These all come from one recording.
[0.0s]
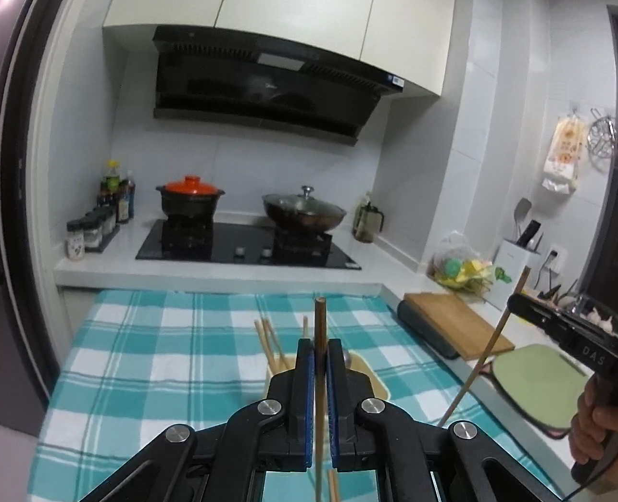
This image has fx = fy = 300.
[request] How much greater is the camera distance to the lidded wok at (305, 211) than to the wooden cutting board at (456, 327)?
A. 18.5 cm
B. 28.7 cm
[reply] B
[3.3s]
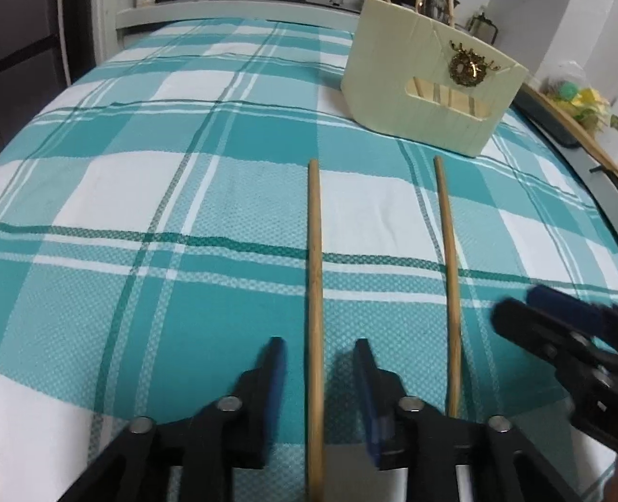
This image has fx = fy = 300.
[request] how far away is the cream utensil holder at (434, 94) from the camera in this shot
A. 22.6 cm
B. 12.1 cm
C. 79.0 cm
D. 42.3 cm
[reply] A
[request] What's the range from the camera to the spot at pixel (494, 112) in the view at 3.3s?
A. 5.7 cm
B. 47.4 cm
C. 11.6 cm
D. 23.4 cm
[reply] D
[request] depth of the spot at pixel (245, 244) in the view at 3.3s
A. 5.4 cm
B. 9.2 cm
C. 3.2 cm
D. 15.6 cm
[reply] D
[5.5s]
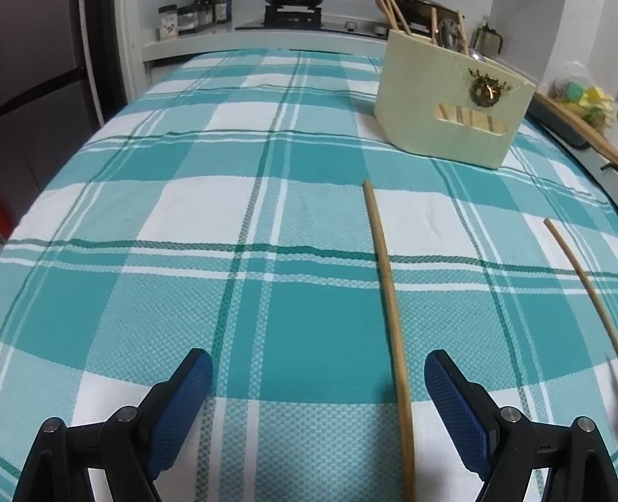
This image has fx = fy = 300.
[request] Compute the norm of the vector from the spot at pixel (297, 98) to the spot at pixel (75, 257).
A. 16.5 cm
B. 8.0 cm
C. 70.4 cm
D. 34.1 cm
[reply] D
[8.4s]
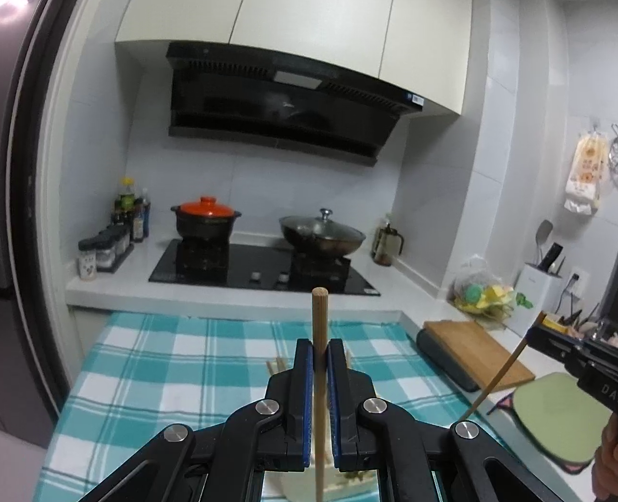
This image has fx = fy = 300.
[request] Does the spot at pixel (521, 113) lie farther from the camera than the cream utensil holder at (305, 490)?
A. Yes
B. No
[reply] A
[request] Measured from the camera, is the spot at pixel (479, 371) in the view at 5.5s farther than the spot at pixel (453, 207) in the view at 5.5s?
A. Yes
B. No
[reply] B
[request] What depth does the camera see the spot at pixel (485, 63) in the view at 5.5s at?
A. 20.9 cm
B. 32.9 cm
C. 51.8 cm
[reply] A
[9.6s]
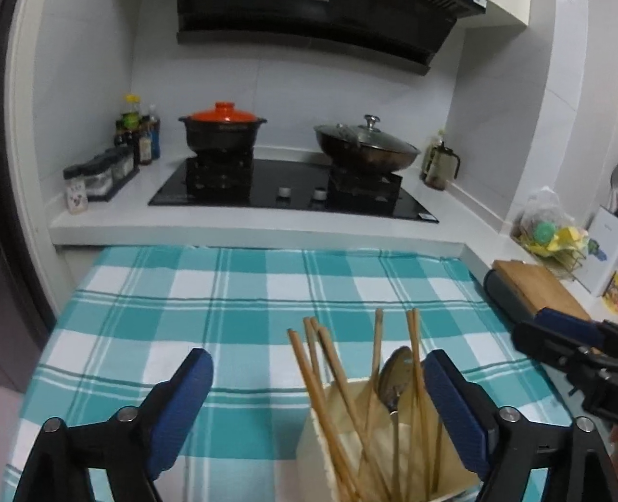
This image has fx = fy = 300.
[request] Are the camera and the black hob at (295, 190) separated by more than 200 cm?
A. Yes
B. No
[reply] B
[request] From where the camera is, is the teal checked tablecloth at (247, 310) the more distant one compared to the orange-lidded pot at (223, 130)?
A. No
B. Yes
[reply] A
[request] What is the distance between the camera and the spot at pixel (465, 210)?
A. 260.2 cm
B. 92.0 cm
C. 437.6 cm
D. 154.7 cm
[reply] B
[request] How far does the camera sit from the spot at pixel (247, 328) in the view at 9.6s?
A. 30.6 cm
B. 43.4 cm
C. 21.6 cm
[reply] B
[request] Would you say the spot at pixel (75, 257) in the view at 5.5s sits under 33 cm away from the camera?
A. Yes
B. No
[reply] A
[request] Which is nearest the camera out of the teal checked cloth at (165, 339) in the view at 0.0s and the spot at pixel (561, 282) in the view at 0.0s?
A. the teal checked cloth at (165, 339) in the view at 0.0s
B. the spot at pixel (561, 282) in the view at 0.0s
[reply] A
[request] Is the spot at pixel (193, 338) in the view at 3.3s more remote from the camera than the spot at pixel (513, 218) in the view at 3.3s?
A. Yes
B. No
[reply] B
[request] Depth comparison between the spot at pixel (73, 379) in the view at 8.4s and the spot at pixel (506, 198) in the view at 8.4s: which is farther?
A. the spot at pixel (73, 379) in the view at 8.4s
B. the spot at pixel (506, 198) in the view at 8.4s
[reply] B
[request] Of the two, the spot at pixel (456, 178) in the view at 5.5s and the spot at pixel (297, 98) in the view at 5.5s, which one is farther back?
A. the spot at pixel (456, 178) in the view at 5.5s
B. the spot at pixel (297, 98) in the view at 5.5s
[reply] B
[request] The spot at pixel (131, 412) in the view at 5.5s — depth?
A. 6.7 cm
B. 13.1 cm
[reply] A
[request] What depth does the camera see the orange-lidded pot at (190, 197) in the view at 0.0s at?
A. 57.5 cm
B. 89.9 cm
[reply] B
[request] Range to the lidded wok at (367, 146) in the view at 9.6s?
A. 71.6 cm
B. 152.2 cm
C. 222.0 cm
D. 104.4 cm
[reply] A
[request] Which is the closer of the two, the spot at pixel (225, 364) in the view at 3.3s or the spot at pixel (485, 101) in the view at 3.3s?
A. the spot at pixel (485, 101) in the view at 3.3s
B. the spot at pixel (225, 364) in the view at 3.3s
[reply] B
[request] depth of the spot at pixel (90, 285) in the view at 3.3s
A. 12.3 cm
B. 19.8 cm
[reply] A
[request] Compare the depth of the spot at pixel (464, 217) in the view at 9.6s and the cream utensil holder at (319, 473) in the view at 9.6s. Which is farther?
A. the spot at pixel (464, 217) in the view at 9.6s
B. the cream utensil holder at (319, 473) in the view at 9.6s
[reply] A
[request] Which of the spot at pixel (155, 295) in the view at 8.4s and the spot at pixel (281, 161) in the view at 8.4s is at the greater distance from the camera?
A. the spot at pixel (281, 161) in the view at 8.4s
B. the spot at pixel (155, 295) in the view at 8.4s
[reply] A
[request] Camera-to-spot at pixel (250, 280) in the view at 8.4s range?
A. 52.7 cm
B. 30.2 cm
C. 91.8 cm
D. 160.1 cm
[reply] C
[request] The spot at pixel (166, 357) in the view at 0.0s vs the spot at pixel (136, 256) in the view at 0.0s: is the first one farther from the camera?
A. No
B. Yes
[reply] A
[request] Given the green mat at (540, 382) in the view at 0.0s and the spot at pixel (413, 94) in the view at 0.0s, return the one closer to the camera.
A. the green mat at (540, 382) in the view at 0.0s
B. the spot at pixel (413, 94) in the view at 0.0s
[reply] A
